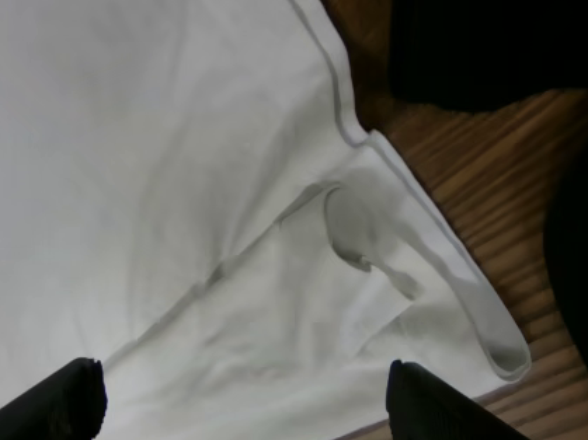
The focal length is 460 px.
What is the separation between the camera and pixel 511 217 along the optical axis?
0.537 feet

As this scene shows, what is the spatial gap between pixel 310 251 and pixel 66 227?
0.469 feet

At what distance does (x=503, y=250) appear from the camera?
16.9 cm

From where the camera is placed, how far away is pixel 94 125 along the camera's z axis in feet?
0.685

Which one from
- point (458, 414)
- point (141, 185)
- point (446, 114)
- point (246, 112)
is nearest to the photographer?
point (458, 414)

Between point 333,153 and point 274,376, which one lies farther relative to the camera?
point 274,376

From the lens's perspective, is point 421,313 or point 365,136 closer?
point 365,136

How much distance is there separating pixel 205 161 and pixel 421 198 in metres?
0.090

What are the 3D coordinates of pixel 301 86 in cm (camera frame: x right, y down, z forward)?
(0.2, -4.9, 16.8)

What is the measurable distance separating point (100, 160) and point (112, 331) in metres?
0.109

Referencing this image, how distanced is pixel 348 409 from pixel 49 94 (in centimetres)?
21.1

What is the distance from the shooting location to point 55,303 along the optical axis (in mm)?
274

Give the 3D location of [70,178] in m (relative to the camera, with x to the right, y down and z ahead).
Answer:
(-0.117, -0.022, 0.228)

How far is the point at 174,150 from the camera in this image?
0.652 ft

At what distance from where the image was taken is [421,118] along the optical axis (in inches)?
6.31

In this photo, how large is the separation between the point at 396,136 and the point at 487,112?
0.029m

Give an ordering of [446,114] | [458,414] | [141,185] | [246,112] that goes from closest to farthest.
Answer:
[458,414], [446,114], [246,112], [141,185]

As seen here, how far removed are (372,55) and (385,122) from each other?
0.023m

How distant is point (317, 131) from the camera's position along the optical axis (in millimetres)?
173

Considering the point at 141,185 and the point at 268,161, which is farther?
the point at 141,185

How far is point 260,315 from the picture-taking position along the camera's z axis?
218 millimetres

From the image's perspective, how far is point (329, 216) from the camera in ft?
0.610

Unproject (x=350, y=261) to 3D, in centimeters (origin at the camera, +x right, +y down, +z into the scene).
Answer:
(2.2, 1.7, 19.1)
